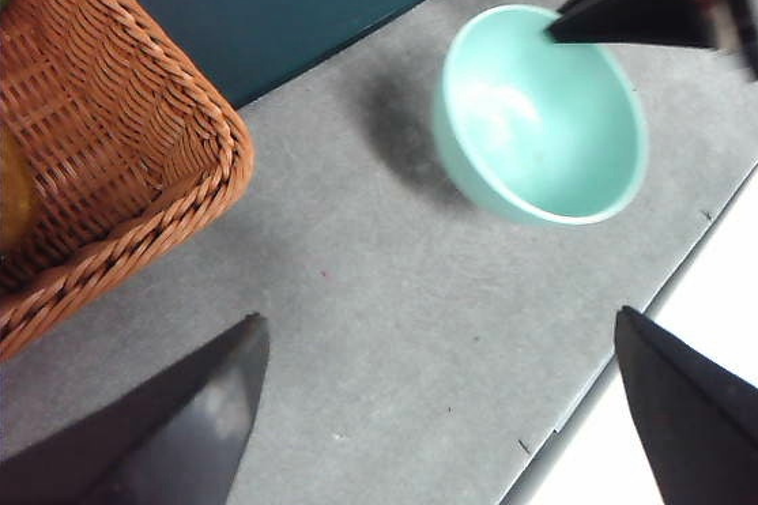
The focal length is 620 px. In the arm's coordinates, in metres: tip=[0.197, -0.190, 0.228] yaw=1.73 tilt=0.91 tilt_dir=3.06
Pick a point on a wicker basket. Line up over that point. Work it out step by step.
Wicker basket: pixel (139, 154)
Where the gripper would land: (317, 445)
Error right in the picture ≈ -0.104 m
Error up in the picture ≈ 0.128 m
Picture right, in the arm's axes = (cos(yaw), sin(yaw)) = (cos(1.73), sin(1.73)) = (-0.159, 0.987)
Picture up, in the arm's axes = (-sin(yaw), cos(yaw)) = (-0.987, -0.159)
Move = error right × picture right + error up × picture up = -0.104 × (-0.159, 0.987) + 0.128 × (-0.987, -0.159) = (-0.110, -0.123) m
Target = tip + move = (0.197, -0.190) + (-0.110, -0.123) = (0.087, -0.313) m
Distance to move = √((-0.110)² + (-0.123)²) = 0.165 m
Lined up before moving (within 0.02 m)? 0.165 ≥ 0.02, so no
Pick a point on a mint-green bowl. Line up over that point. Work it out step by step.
Mint-green bowl: pixel (540, 134)
Where the gripper would land: (317, 445)
Error right in the picture ≈ 0.116 m
Error up in the picture ≈ 0.179 m
Picture right, in the arm's axes = (cos(yaw), sin(yaw)) = (cos(1.73), sin(1.73)) = (-0.159, 0.987)
Picture up, in the arm's axes = (-sin(yaw), cos(yaw)) = (-0.987, -0.159)
Move = error right × picture right + error up × picture up = 0.116 × (-0.159, 0.987) + 0.179 × (-0.987, -0.159) = (-0.195, 0.086) m
Target = tip + move = (0.197, -0.190) + (-0.195, 0.086) = (0.002, -0.104) m
Distance to move = √((-0.195)² + 0.086²) = 0.213 m
Lined up before moving (within 0.02 m)? 0.213 ≥ 0.02, so no
